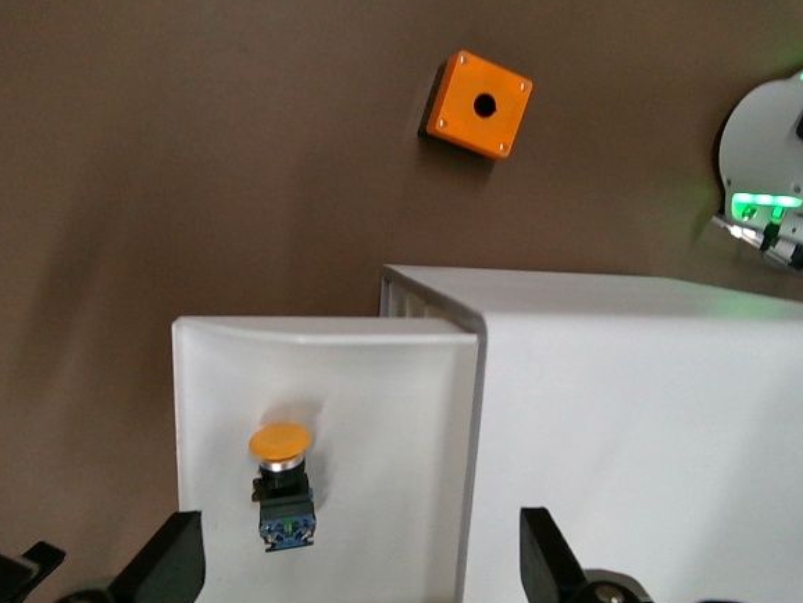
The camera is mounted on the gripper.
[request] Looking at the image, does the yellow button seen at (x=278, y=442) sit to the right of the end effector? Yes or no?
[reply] No
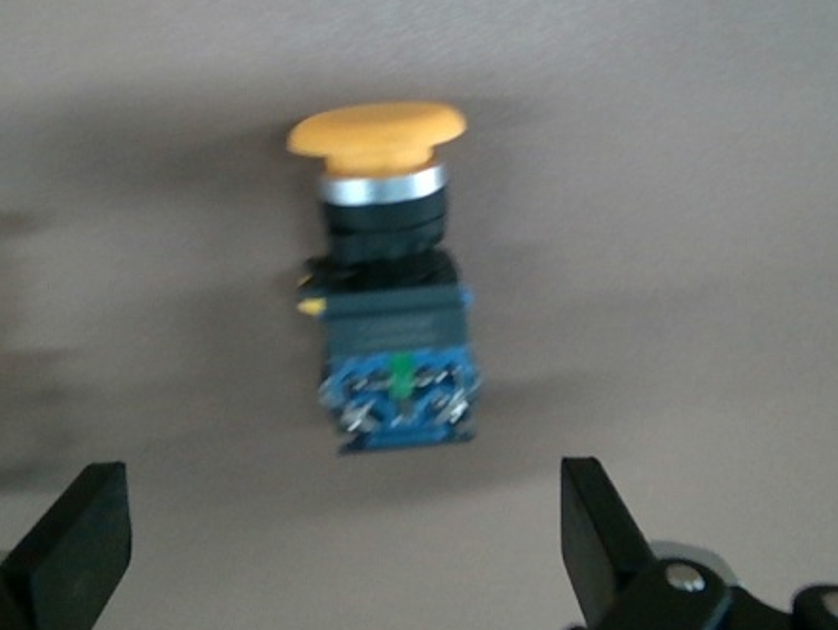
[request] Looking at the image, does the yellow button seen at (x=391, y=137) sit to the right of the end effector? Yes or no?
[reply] Yes
